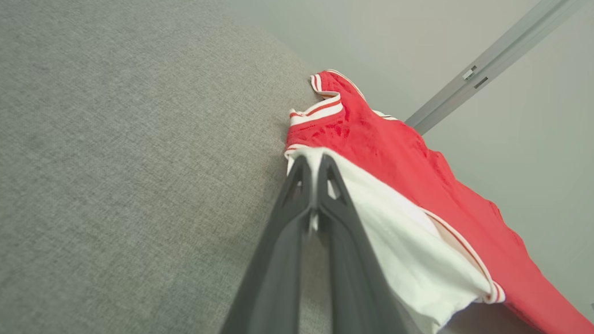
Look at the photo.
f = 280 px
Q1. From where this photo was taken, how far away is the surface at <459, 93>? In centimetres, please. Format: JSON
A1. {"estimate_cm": 67.1}

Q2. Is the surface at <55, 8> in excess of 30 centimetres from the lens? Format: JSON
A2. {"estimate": false}

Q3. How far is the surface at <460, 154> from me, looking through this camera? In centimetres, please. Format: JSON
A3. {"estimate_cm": 76.8}

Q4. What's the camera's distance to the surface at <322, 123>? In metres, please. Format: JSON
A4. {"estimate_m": 0.256}

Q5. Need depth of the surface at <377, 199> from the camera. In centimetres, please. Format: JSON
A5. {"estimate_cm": 14.7}

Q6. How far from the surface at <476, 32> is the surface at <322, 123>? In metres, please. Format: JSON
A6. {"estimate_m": 0.559}

